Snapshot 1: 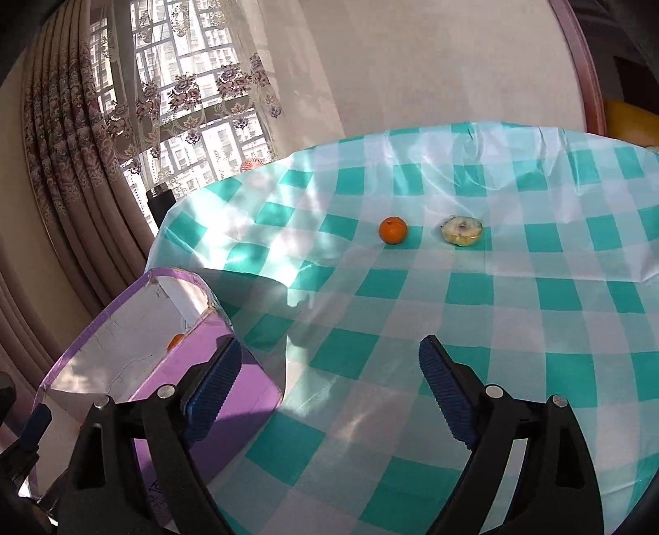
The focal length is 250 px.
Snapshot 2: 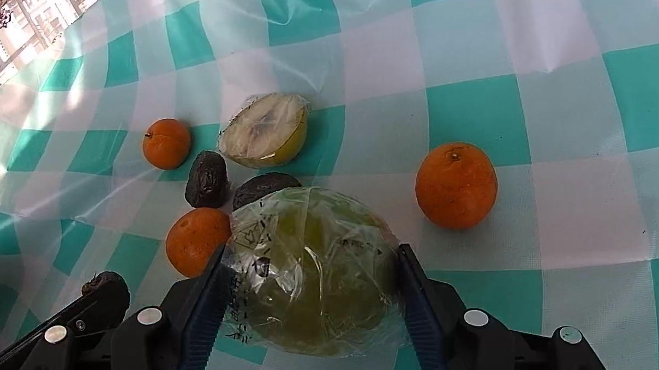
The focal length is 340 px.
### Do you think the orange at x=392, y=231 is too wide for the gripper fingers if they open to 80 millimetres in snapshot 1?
No.

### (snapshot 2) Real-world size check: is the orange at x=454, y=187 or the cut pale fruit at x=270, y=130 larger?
The cut pale fruit.

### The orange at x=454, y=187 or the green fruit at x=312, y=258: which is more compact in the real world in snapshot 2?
The orange.

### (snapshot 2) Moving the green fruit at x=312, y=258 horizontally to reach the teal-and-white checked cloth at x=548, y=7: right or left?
Right.

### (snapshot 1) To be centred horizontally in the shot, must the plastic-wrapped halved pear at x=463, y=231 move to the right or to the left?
Left.

